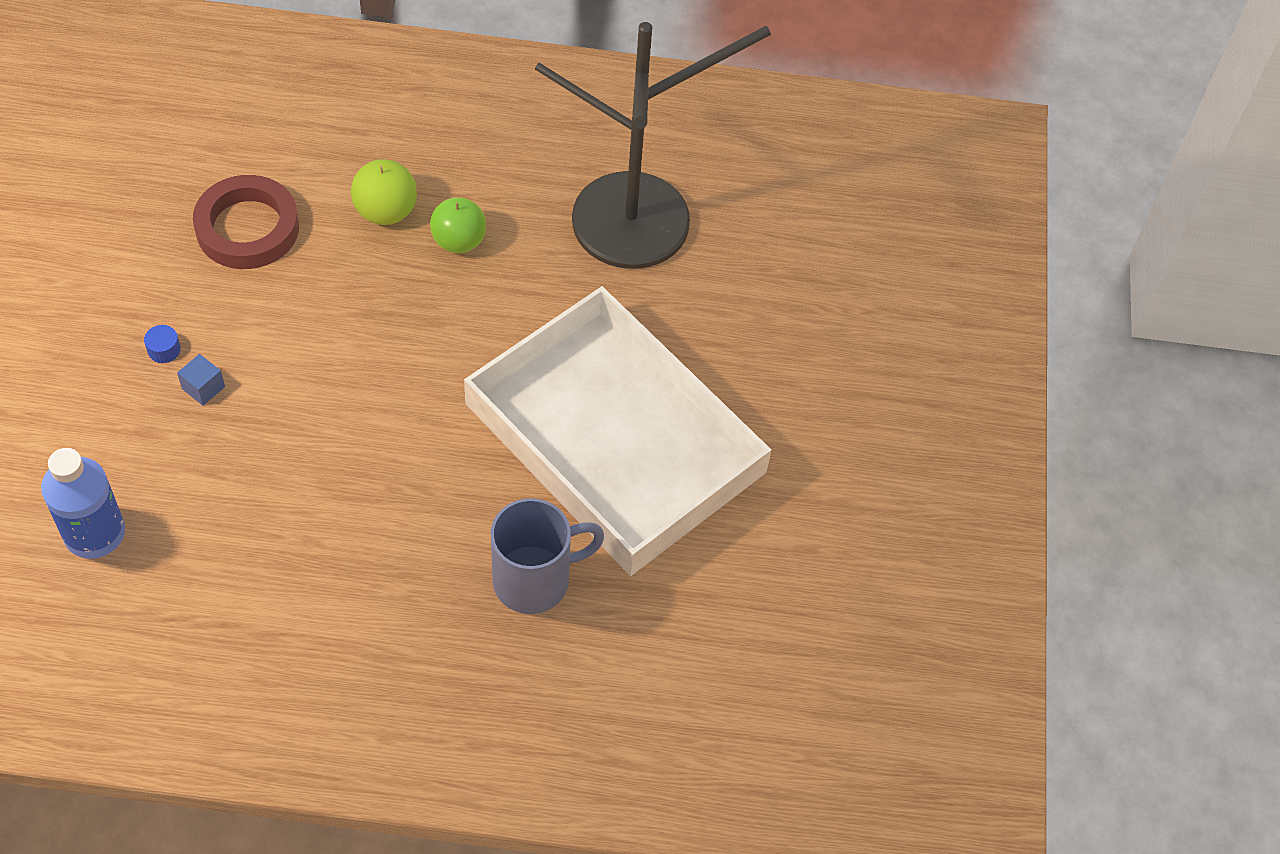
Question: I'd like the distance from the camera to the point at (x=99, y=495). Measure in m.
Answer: ~1.74 meters.

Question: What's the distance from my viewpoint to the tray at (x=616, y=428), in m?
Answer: ~1.92 meters.

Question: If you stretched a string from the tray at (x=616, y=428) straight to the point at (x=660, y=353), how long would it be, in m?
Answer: ~0.09 meters.

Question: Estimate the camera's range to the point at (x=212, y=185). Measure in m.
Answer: ~2.04 meters.

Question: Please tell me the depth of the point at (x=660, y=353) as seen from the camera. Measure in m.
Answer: ~1.93 meters.

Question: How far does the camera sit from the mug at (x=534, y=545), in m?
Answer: ~1.84 meters.

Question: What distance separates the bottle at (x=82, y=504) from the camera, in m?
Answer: ~1.73 meters.

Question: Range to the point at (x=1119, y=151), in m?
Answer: ~3.27 meters.

